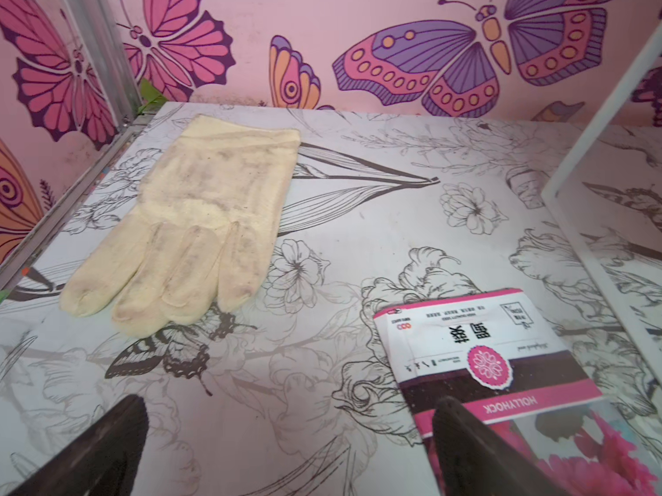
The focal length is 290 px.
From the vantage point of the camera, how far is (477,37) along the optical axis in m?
0.37

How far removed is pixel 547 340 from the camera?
0.21 metres

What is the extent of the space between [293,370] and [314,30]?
0.36 m

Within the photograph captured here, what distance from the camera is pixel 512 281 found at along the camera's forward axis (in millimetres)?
239

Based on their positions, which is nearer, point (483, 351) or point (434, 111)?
point (483, 351)

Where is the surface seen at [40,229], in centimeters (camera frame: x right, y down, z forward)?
(-31.2, -1.9, 27.8)

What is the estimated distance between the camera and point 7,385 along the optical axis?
0.15 metres

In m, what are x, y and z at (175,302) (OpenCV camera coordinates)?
(-0.101, 0.033, 0.180)

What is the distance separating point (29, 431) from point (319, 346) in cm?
16.4

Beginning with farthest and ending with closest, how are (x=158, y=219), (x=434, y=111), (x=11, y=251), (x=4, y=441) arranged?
(x=434, y=111)
(x=11, y=251)
(x=158, y=219)
(x=4, y=441)

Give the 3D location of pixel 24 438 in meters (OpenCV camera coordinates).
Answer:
(-0.162, 0.095, 0.136)

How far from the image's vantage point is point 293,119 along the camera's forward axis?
0.37 meters

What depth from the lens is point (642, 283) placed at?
0.25 m

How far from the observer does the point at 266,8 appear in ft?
1.12

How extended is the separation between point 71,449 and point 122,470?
0.061ft

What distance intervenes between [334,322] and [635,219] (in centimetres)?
28.7

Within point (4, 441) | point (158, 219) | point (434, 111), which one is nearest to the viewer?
point (4, 441)

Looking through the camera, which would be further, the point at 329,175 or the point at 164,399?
the point at 329,175

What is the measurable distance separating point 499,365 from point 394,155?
0.716 ft

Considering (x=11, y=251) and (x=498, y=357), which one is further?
(x=11, y=251)

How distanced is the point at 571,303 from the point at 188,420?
262 mm

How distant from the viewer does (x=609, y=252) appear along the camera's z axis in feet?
0.88

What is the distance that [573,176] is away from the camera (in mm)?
334
